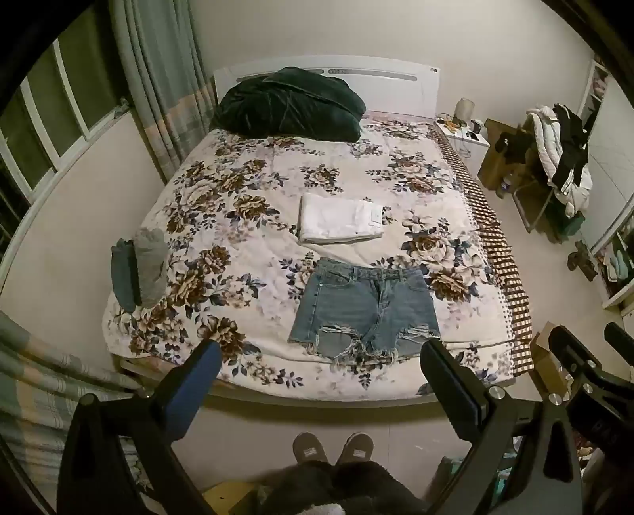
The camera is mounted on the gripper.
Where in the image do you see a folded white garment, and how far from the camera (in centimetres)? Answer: (341, 217), 90.9 cm
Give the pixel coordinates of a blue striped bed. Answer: I can't answer that: there isn't a blue striped bed in the photo.
